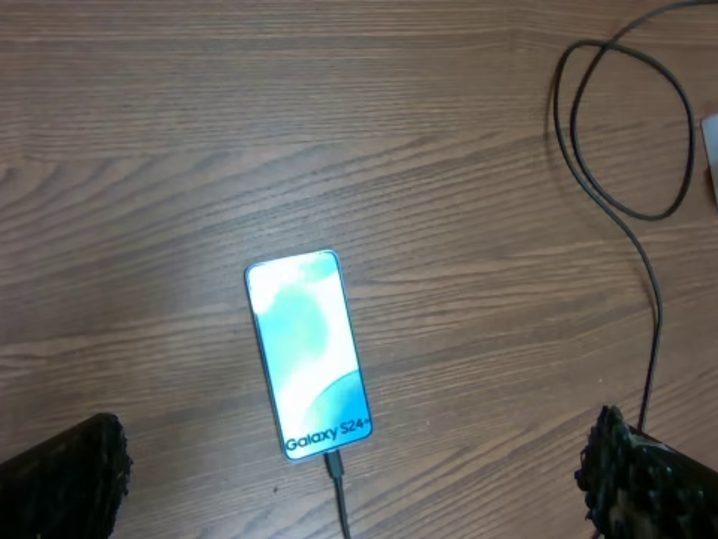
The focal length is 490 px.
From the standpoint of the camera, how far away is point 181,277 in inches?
14.60

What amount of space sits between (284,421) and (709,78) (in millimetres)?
618

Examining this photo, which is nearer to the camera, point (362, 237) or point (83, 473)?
point (83, 473)

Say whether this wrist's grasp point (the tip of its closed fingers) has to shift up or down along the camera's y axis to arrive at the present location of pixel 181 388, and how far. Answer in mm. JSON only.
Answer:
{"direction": "down", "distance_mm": 56}

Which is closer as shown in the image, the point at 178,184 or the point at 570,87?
the point at 178,184

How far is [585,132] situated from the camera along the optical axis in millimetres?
504

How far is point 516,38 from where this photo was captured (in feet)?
1.59

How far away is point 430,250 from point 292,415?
184 millimetres

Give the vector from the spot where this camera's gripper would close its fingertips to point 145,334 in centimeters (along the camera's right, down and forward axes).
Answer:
(-15.8, 1.4, 26.6)

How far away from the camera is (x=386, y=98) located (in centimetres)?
43.4

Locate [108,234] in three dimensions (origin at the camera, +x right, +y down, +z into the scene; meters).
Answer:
(-0.183, -0.026, 0.357)

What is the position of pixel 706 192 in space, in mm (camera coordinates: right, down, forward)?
(405, -90, 556)

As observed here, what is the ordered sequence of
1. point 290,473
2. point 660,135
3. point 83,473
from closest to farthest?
point 83,473
point 290,473
point 660,135

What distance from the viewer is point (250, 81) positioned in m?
0.40

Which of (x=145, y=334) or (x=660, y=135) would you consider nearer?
(x=145, y=334)

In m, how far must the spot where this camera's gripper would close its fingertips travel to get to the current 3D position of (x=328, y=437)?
0.31

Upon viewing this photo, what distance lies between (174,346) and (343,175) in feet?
0.63

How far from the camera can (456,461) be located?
43.5 centimetres

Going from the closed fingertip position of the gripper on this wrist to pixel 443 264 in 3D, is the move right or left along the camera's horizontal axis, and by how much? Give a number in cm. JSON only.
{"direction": "right", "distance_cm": 7.7}

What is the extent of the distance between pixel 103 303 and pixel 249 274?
105mm

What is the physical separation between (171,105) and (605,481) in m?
0.38

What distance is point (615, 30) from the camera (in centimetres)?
52.6

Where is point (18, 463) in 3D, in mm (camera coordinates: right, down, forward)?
(-50, 29, 72)

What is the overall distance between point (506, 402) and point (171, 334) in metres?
0.30

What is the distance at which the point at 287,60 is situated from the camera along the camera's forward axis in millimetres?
408

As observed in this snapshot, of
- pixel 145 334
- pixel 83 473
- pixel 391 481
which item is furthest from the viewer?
pixel 391 481

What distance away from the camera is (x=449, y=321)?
1.444 feet
